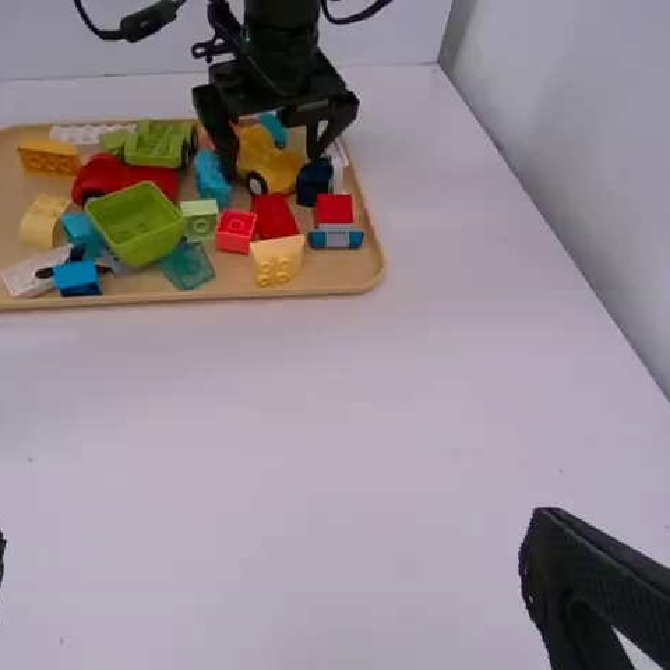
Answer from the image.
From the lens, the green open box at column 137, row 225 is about 19 inches away.
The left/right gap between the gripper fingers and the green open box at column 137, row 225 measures 4 inches to the left.
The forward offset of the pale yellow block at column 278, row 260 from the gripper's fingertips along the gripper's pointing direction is 14 inches.
